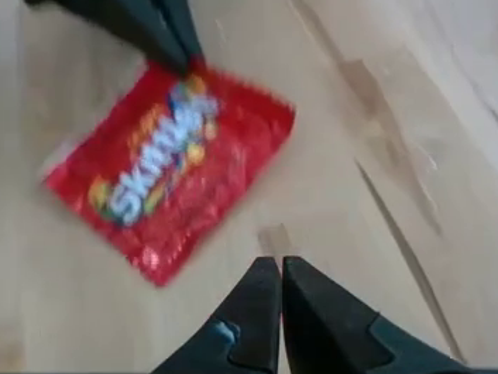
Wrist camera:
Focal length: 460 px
| the red packet at 154,178 width, estimated (mm) | 77 |
